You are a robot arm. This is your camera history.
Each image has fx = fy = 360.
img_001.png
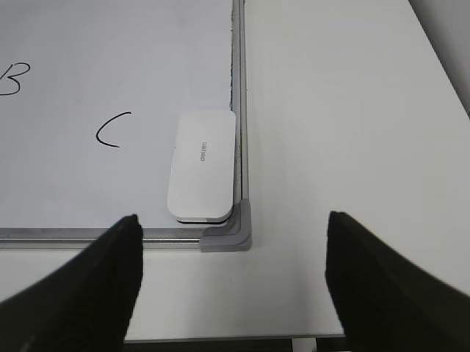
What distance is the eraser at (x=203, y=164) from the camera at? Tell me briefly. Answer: The depth is 35.9 centimetres.
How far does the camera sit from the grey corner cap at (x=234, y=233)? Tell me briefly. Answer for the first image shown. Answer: It's roughly 33.6 centimetres from the lens.
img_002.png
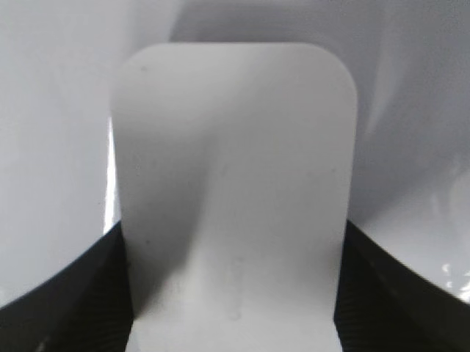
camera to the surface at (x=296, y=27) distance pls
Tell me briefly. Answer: Roughly 11.7 centimetres.
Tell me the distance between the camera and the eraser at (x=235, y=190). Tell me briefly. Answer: The camera is 9.5 centimetres from the eraser at (x=235, y=190).
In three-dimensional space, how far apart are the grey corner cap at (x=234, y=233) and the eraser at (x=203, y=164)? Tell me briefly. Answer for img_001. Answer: It's about 7.6 centimetres.
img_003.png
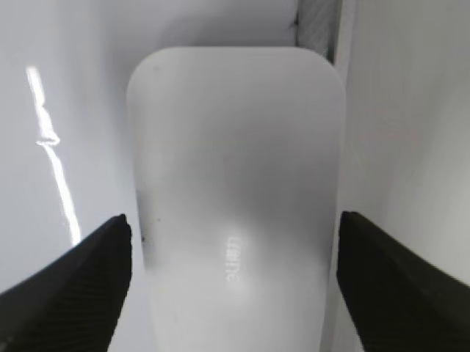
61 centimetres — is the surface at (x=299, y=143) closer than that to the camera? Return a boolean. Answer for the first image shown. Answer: true
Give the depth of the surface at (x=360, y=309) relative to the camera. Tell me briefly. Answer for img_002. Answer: It's roughly 8.5 centimetres from the lens.
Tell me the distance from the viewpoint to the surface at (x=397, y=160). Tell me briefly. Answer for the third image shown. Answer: I'd say 15.1 centimetres.
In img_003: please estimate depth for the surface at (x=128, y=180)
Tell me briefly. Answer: The surface at (x=128, y=180) sits about 15.9 centimetres away.
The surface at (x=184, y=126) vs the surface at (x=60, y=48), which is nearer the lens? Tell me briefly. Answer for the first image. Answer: The surface at (x=184, y=126), I think.
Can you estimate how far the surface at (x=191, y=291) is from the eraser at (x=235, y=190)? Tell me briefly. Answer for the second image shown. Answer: It comes to 3.3 centimetres.
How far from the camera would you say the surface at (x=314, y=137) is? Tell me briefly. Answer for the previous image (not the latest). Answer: It's 9.1 centimetres away.
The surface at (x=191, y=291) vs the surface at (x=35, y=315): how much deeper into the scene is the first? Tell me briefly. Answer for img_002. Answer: Looks like 3.5 centimetres.
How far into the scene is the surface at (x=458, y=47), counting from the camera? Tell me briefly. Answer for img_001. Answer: The surface at (x=458, y=47) sits about 49.9 centimetres away.
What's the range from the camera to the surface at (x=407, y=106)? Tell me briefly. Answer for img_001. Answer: 44.5 centimetres or so.
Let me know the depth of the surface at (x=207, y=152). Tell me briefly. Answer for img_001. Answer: It's roughly 36.7 centimetres from the lens.
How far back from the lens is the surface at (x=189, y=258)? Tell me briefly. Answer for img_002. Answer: Approximately 10.0 centimetres.
